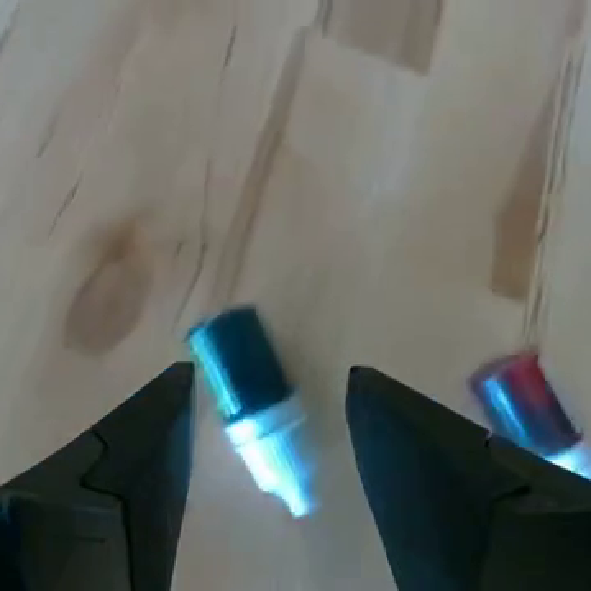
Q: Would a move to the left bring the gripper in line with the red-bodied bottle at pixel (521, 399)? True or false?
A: False.
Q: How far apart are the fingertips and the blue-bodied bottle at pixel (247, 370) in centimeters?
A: 1.7 cm.
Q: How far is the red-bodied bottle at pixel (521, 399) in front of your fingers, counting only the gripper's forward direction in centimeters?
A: 1.9 cm.
